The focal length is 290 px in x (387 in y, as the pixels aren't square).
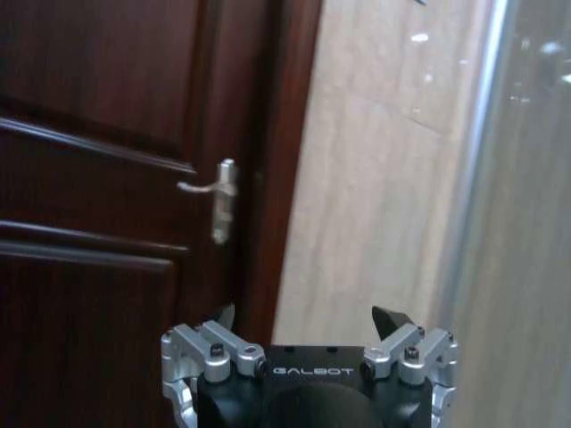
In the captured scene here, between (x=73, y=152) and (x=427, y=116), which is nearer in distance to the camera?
(x=73, y=152)

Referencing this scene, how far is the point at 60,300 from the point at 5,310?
0.274ft

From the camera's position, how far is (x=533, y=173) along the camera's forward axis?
925 millimetres

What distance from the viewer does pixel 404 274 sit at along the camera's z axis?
802mm

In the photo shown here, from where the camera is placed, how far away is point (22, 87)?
20.62 inches

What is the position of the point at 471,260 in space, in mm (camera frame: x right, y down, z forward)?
(527, 95, 851)

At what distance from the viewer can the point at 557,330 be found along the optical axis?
1091mm

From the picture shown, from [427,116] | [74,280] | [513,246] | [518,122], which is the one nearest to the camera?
[74,280]

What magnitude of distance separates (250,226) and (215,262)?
11.9 centimetres

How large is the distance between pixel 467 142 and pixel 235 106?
64.7 cm

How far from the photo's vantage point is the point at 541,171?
0.94m

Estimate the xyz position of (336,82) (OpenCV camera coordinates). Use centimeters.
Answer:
(10.2, -22.7, 65.3)

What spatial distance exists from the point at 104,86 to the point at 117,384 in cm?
48.3

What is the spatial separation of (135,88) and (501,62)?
0.92 metres

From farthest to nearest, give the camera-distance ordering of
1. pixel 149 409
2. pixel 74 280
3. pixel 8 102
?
pixel 149 409 → pixel 74 280 → pixel 8 102

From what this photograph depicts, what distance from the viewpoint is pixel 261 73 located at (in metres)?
0.67

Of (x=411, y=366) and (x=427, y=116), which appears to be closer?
(x=411, y=366)

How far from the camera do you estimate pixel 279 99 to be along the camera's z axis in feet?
1.96

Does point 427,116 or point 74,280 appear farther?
point 427,116

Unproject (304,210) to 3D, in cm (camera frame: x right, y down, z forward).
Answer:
(3.0, -1.1, 66.1)

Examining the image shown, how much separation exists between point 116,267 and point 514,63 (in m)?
1.09

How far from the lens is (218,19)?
0.63 metres

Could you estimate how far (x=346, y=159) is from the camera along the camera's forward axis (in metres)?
0.69
